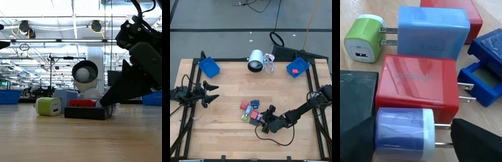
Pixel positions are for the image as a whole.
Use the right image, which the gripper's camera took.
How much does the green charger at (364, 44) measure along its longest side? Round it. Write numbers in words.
Two inches

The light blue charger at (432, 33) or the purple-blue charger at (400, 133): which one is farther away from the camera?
The light blue charger

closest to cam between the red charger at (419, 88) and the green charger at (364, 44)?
The red charger

